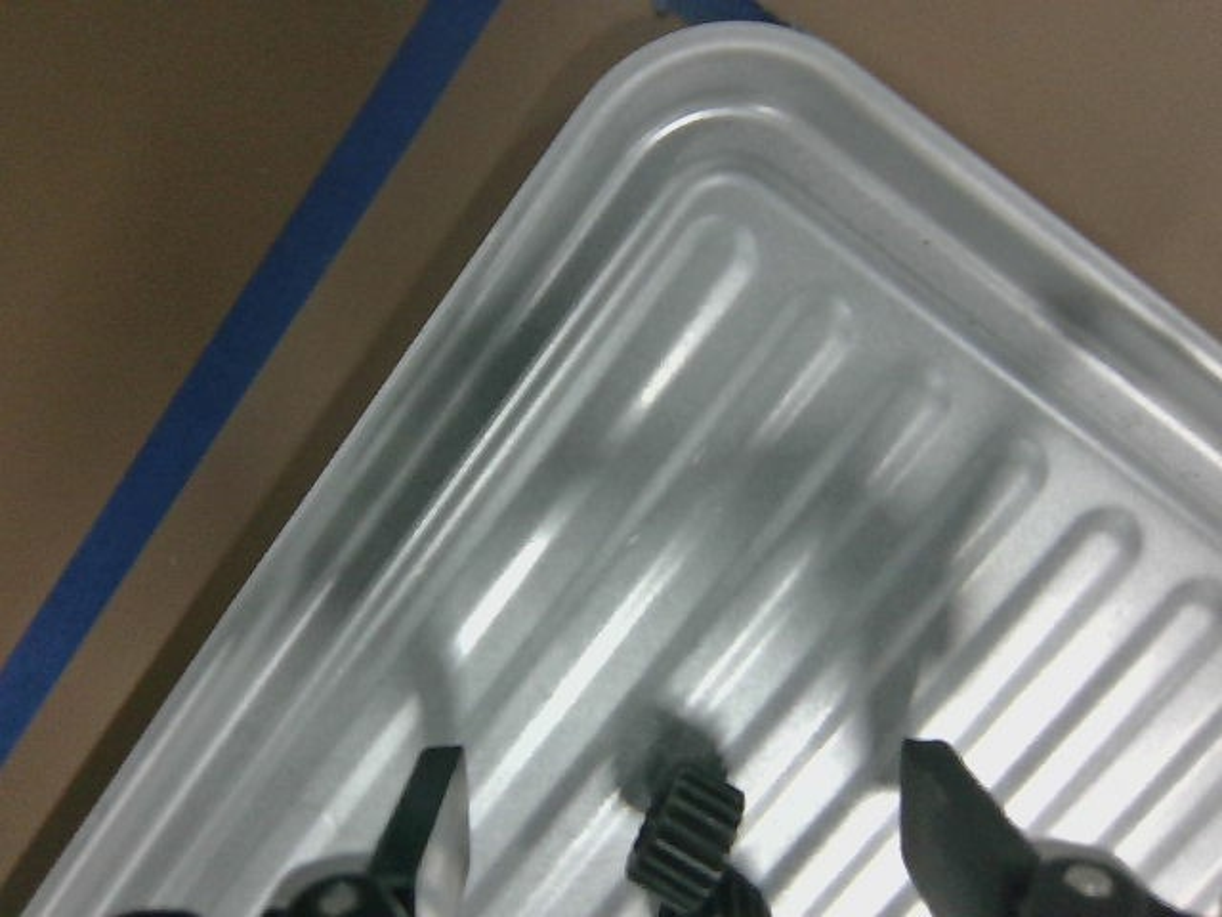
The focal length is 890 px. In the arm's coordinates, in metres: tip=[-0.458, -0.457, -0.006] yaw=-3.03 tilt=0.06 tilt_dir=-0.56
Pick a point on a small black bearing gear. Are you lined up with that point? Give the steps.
Small black bearing gear: at (688, 841)
Spot straight below the gripper: (680, 778)
Offset right in the picture ≈ 0.001 m
Offset up in the picture ≈ -0.004 m
Picture right, in the arm's axes = (cos(yaw), sin(yaw)) = (cos(-3.03), sin(-3.03)) = (-0.994, -0.111)
Picture up, in the arm's axes = (-sin(yaw), cos(yaw)) = (0.111, -0.994)
Move = offset right * picture right + offset up * picture up = 0.001 * (-0.994, -0.111) + (-0.004) * (0.111, -0.994) = (-0.001, 0.004) m
Goal = tip + move = (-0.458, -0.457) + (-0.001, 0.004) = (-0.459, -0.453) m
Length of the move = sqrt((-0.001)^2 + 0.004^2) = 0.004 m
Lined up (within 0.02 m)? 0.004 < 0.02, so yes
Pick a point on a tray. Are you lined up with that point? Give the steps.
Tray: at (571, 285)
Spot straight below the gripper: (680, 778)
Offset right in the picture ≈ -0.017 m
Offset up in the picture ≈ 0.086 m
Picture right, in the arm's axes = (cos(yaw), sin(yaw)) = (cos(-3.03), sin(-3.03)) = (-0.994, -0.111)
Picture up, in the arm's axes = (-sin(yaw), cos(yaw)) = (0.111, -0.994)
Move = offset right * picture right + offset up * picture up = -0.017 * (-0.994, -0.111) + 0.086 * (0.111, -0.994) = (0.026, -0.084) m
Goal = tip + move = (-0.458, -0.457) + (0.026, -0.084) = (-0.432, -0.541) m
Length of the move = sqrt(0.026^2 + (-0.084)^2) = 0.088 m
Lined up (within 0.02 m)? 0.088 >= 0.02, so no
